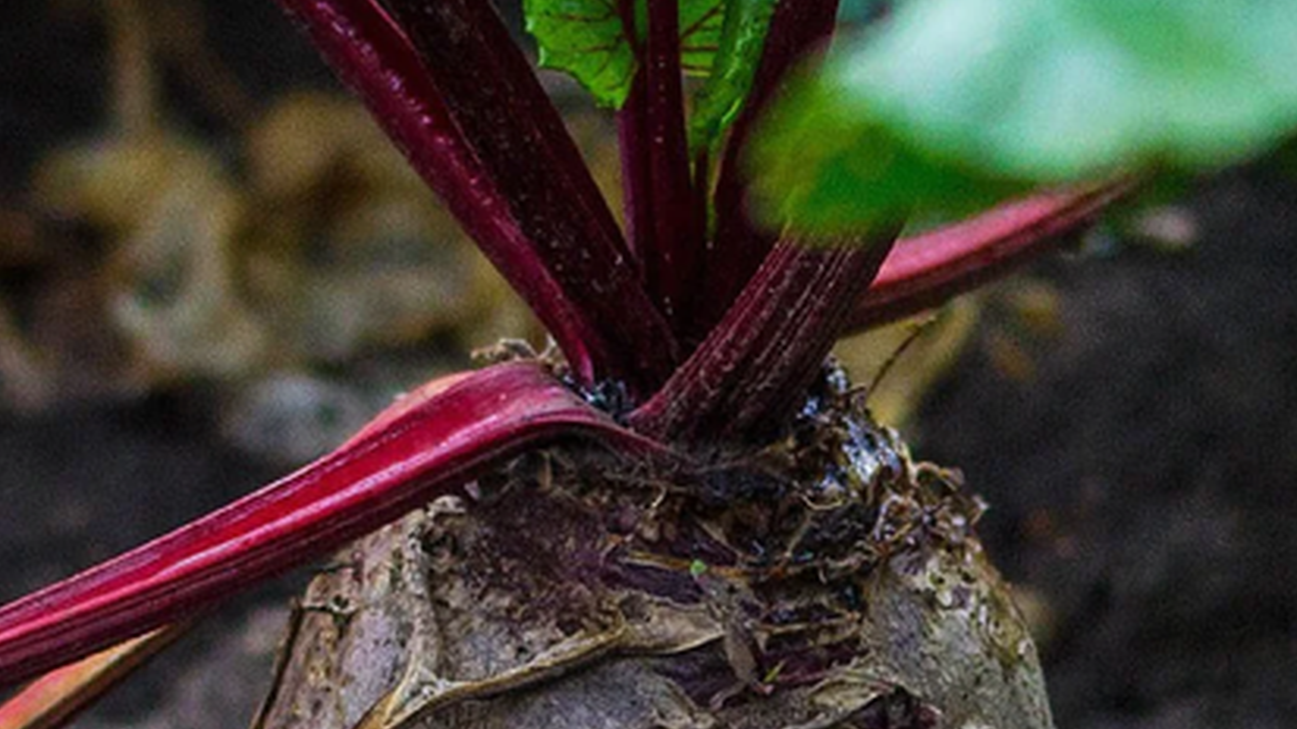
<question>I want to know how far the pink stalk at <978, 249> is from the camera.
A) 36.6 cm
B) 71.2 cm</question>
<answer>A) 36.6 cm</answer>
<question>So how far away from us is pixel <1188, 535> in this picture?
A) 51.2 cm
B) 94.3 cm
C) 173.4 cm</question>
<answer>A) 51.2 cm</answer>
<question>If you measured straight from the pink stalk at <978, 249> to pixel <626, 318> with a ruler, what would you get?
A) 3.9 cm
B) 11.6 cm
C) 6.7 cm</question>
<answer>A) 3.9 cm</answer>
